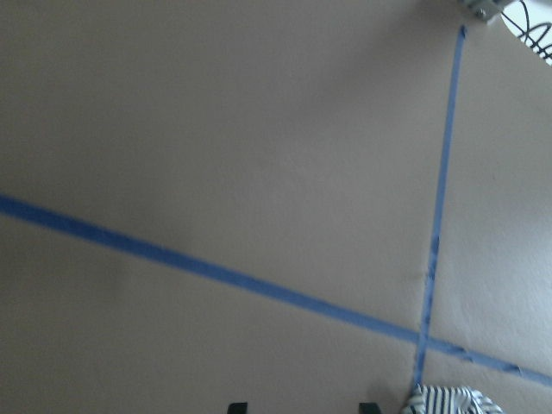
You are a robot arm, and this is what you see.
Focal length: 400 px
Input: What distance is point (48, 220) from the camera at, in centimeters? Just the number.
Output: 22
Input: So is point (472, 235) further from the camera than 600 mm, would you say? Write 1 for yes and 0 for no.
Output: 0
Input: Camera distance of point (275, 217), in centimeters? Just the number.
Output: 28
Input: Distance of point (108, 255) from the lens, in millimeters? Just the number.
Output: 228
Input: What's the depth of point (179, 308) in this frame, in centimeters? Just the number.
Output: 24
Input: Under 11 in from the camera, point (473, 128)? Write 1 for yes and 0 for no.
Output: 0
